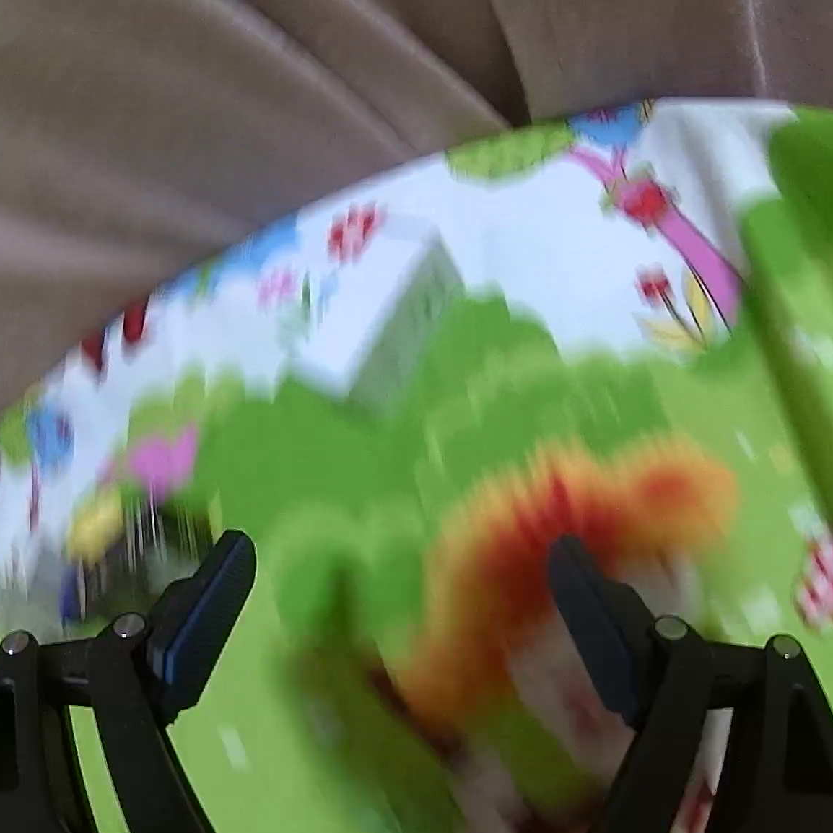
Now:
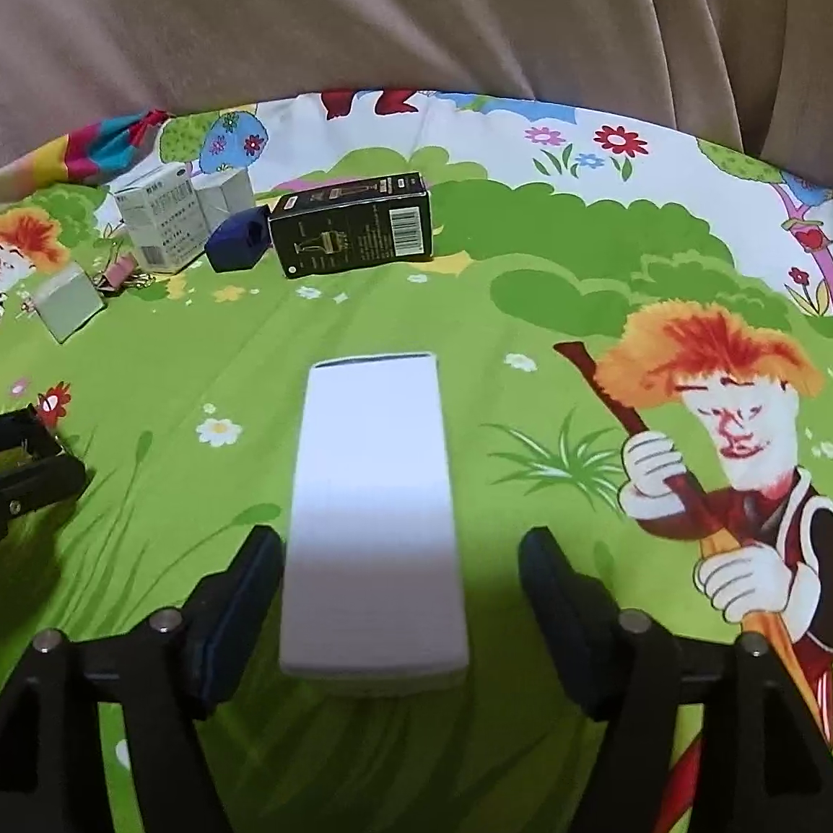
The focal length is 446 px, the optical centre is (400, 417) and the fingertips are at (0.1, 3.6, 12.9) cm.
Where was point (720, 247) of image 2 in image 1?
[530, 328]
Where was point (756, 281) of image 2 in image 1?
[595, 358]
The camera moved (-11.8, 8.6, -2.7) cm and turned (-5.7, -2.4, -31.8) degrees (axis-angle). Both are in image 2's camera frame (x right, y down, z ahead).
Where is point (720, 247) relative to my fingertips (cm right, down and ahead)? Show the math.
Same point in image 1: (530, 328)
Lens distortion: too large to triangulate
Depth by eye ≈ 20.9 cm
Right of the camera ≈ 20.0 cm
Down from the camera ≈ -10.6 cm
From the fingertips = (right, down, depth) - fingertips = (20.0, -10.6, 20.9) - (0.1, 3.6, 12.9) = (19.9, -14.2, 8.0) cm
Between the fingers? no
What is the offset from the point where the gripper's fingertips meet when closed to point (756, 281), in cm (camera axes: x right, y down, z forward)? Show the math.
Same point in image 1: (595, 358)
Lens distortion: too large to triangulate
Depth by eye ≈ 19.0 cm
Right of the camera ≈ 20.9 cm
Down from the camera ≈ -8.0 cm
From the fingertips = (right, down, depth) - fingertips = (20.9, -8.0, 19.0) - (0.1, 3.6, 12.9) = (20.8, -11.6, 6.1) cm
Between the fingers? no
